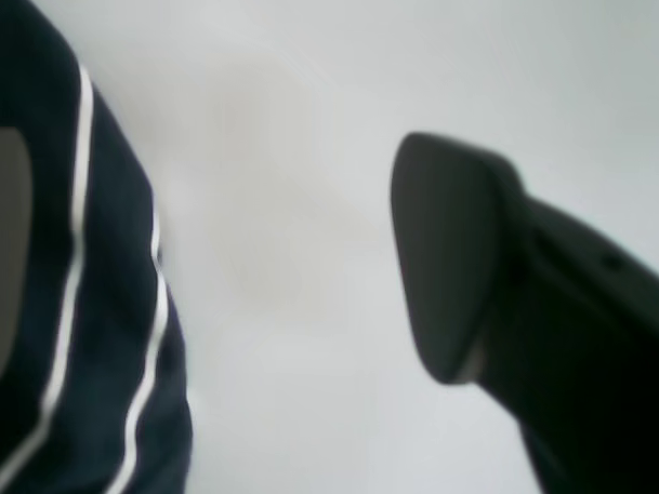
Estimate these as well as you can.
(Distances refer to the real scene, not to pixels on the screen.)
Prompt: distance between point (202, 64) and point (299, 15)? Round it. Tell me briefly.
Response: Somewhere around 3cm.

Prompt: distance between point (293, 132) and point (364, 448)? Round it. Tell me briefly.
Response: Somewhere around 10cm.

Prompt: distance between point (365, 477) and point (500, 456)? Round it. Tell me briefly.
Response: Somewhere around 4cm.

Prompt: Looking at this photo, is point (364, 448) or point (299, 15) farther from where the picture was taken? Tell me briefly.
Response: I'd go with point (364, 448).

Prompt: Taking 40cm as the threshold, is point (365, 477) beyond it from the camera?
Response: No

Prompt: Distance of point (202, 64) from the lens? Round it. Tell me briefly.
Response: Roughly 16cm.

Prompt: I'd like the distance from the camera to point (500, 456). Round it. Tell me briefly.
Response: I'd estimate 19cm.

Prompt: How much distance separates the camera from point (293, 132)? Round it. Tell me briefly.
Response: Looks like 17cm.

